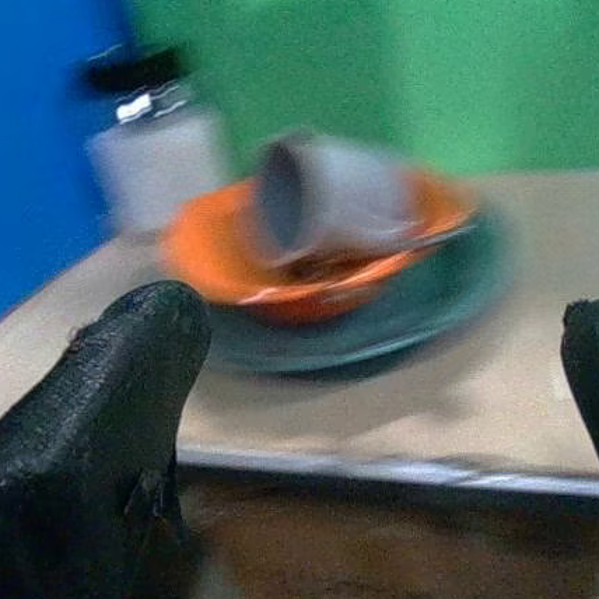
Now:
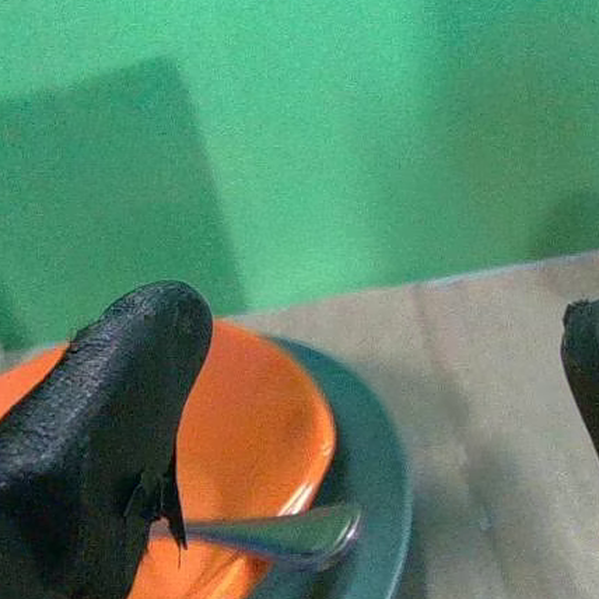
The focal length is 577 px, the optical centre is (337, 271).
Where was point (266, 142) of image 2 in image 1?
[440, 42]
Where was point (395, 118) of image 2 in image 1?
[545, 29]
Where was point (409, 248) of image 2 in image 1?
[543, 141]
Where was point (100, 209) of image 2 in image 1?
[314, 85]
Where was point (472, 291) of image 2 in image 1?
[590, 181]
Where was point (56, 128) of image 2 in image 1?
[294, 22]
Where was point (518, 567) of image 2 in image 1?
hidden
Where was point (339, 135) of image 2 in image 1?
[498, 40]
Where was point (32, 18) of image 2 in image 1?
out of view
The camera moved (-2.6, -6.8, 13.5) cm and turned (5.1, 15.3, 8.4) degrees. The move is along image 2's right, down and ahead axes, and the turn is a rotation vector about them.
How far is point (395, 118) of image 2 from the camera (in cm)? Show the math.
Same point in image 1: (545, 29)
Lens distortion: small
Without the rotation = (545, 29) rotated by (-5.1, -15.3, -8.4) degrees = (349, 83)
Parallax in x = 349 − 395 = -46 px
Pixels from centre = 349 − 337 = 12 px
Depth = (focal length × move right − pixels from centre × move ahead) / parallax = (577 × (-2.6) − 12 × 13.5) / (-46) = (-1500.2 − 162) / (-46) = -1662.2 / (-46) = 36.1 cm
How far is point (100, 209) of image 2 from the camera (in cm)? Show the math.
Same point in image 1: (314, 85)
Lens distortion: small
Without the rotation = (314, 85) rotated by (-5.1, -15.3, -8.4) degrees = (133, 149)
Parallax in y = 149 − 209 = -60 px
Pixels from centre = 149 − 271 = -122 px
Depth = (focal length × move down − pixels from centre × move ahead) / parallax = (577 × (-6.8) − (-122) × 13.5) / (-60) = (-3923.6 − (-1647)) / (-60) = -2276.6 / (-60) = 37.9 cm
